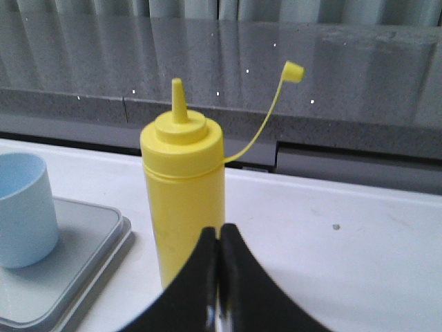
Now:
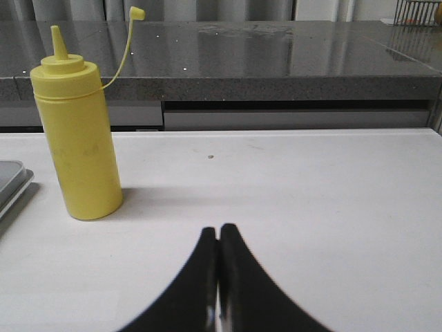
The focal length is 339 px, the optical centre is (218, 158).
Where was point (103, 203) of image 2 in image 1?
hidden
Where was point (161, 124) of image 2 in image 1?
[273, 164]
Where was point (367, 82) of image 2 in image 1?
out of view
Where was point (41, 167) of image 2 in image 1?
[139, 208]
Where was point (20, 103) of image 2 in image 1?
[126, 125]
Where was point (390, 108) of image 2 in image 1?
out of view
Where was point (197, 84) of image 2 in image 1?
[329, 126]
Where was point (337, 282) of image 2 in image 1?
out of view
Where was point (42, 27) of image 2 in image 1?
[155, 26]
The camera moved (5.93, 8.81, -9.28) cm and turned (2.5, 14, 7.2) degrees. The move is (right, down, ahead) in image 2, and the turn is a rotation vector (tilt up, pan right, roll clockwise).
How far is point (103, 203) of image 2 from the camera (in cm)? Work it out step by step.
In image 1: hidden, so can't triangulate
Estimated depth ≈ 36.8 cm
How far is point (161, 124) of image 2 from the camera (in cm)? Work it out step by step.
In image 1: (273, 164)
Lens distortion: small
Corrected for the turn = (273, 164) rotated by (-2.5, -14, -7.2) degrees = (191, 177)
Disparity in y = 177 − 124 = 53 px
Pixels from centre = 177 − 158 = 19 px
Depth = (focal length × move down − pixels from centre × move ahead) / disparity = (339 × 8.81 − 19 × (-9.28)) / 53 = (2986.59 − (-176.32)) / 53 = 3162.91 / 53 = 59.7 cm
